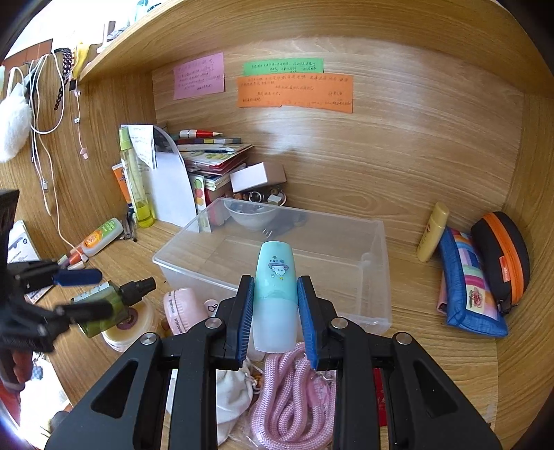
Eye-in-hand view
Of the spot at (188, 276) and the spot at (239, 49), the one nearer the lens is the spot at (188, 276).
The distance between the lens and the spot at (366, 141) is 29 cm.
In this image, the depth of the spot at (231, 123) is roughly 38 cm.
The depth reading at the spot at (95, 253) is 32 cm.
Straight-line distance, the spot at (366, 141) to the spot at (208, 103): 31 cm.
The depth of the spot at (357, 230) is 28 cm.
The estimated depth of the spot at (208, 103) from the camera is 37 cm.
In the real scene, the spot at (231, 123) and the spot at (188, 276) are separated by 31 cm, point to point.
